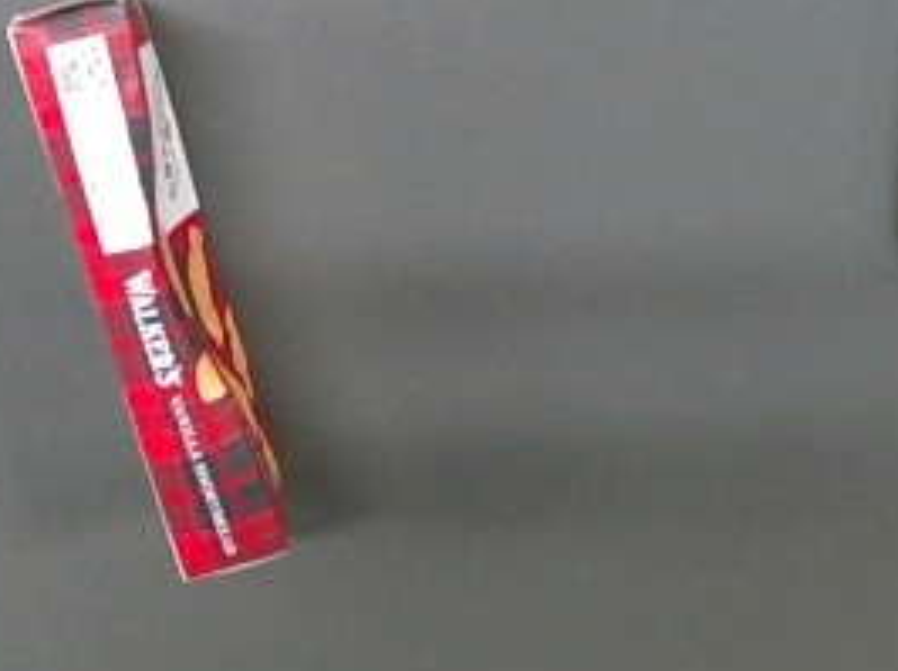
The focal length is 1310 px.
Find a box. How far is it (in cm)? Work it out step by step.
Location: (89, 62)
Endpoints: (70, 4), (240, 565)
Span in the image = sqrt((240 - 70)^2 + (565 - 4)^2) = 586 px
True span ≈ 21.0 cm
Depth = focal length * true span / span in the image = 1310 * 21.0 / 586 = 46.9 cm
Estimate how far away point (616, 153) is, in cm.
55.5
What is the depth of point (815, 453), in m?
0.591
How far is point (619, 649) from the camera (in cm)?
61.1
